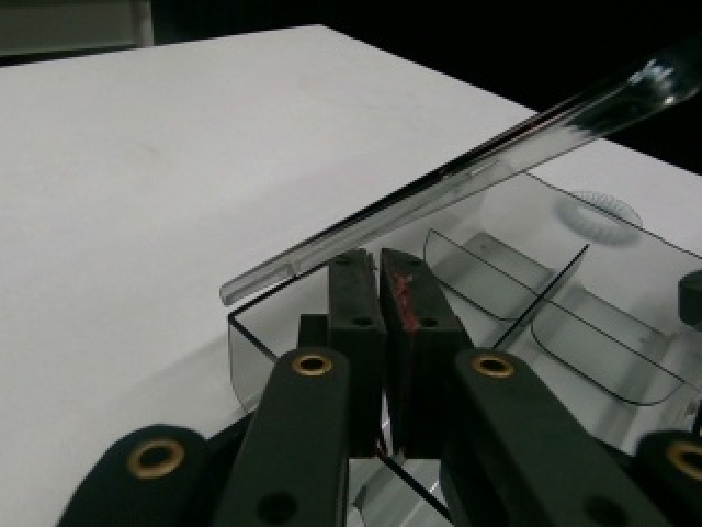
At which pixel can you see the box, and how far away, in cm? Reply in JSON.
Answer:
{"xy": [575, 319], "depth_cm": 24.0}

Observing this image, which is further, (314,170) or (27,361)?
(314,170)

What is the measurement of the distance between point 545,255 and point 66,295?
238mm

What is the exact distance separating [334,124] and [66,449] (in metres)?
0.290

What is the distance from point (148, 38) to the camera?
144.0cm

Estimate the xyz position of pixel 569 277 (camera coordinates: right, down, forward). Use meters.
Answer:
(0.114, 0.007, 0.255)

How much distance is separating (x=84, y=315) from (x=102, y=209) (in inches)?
2.92

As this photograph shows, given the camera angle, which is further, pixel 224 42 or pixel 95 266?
pixel 224 42

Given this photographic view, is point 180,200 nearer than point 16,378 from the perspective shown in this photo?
No

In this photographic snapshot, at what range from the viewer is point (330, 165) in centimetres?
31.7

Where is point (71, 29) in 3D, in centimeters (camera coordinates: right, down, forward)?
(-82.5, -69.0, 134.3)

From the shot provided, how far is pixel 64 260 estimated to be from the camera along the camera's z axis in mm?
208

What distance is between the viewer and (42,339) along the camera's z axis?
0.573 feet

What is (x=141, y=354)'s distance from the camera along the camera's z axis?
0.585ft

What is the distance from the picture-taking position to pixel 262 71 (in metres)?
0.434

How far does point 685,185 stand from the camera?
1.286 ft

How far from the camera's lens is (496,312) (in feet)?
0.762

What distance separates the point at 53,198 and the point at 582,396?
0.269 meters
